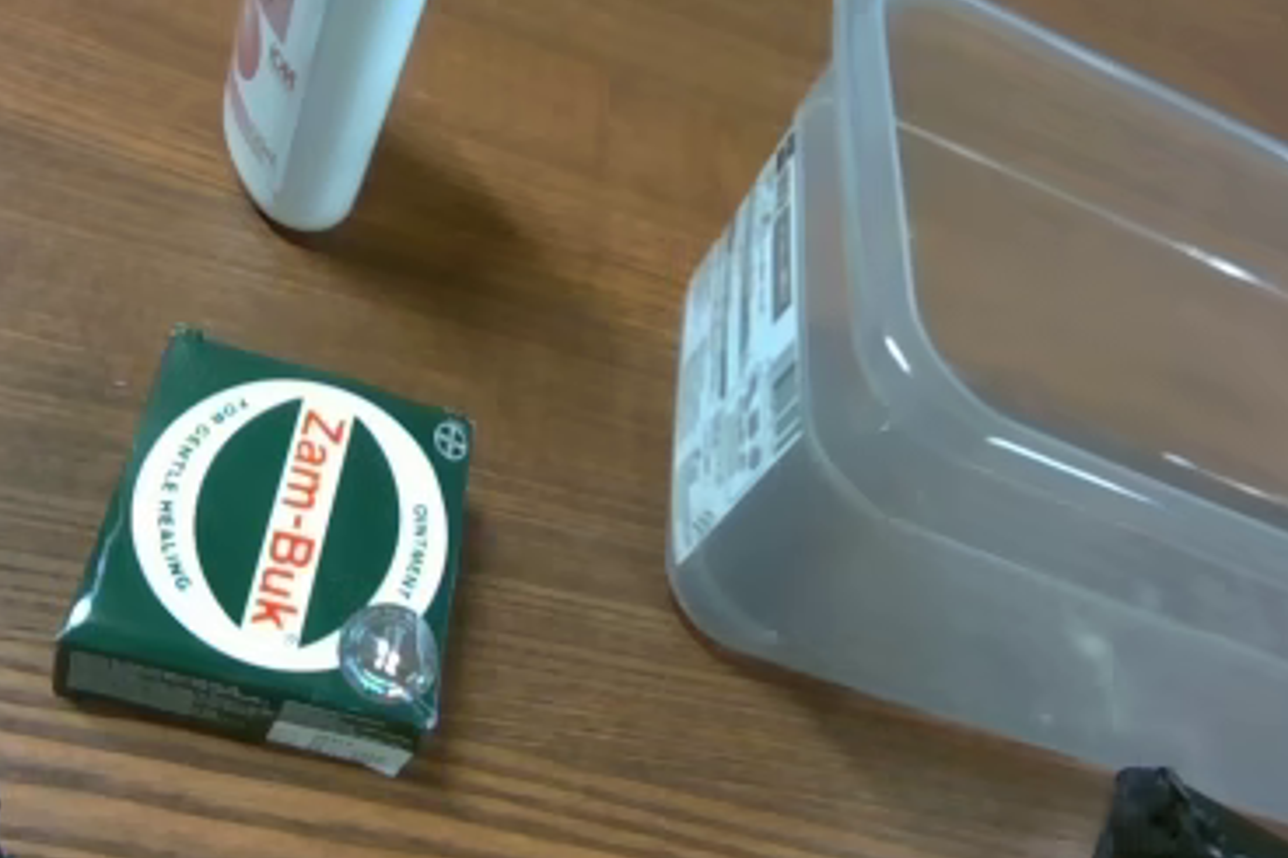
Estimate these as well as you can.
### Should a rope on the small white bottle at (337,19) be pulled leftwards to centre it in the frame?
no

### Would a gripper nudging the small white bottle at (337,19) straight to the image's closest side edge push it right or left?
left

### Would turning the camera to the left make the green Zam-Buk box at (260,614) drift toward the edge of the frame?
no

